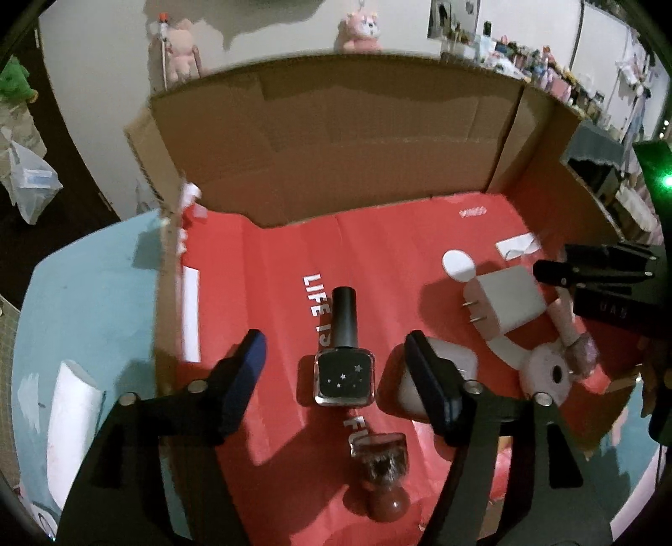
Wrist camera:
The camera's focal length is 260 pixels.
**What's the camera's distance to the dark red bottle at x=382, y=462? Tell me briefly.**
Close to 10.0 centimeters.

**At what distance from the camera does the black nail polish bottle at x=345, y=357 appear? Tell me briefly.**
Roughly 13.8 centimeters.

**Find the depth of the surface at x=419, y=195. Tell me briefly.**
Looks like 23.1 centimeters.

**So how far away from us is the surface at x=182, y=267 in this picture? Tell me briefly.**
The camera is 13.8 centimeters from the surface at x=182, y=267.

**Depth estimate for the surface at x=401, y=125, please. Tell me briefly.**
16.5 centimeters from the camera.

**Estimate the camera's range to the surface at x=483, y=414. Tell me briefly.**
I'd estimate 6.1 centimeters.

**Give an estimate of the distance between the black nail polish bottle at x=345, y=357 and the surface at x=182, y=267. Tell me briefly.**
Roughly 11.0 centimeters.

